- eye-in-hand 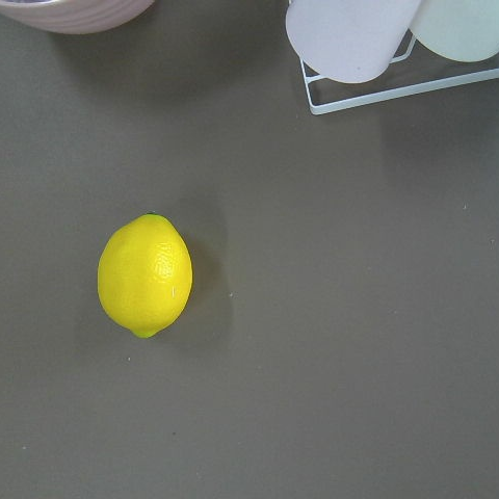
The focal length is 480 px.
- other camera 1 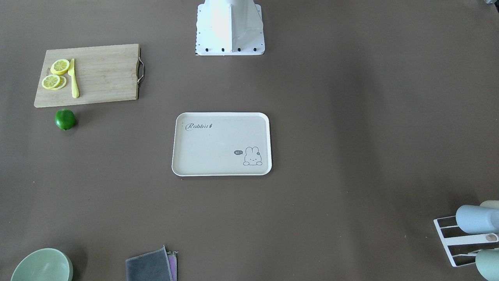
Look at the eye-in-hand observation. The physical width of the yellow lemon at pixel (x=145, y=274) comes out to 72 millimeters.
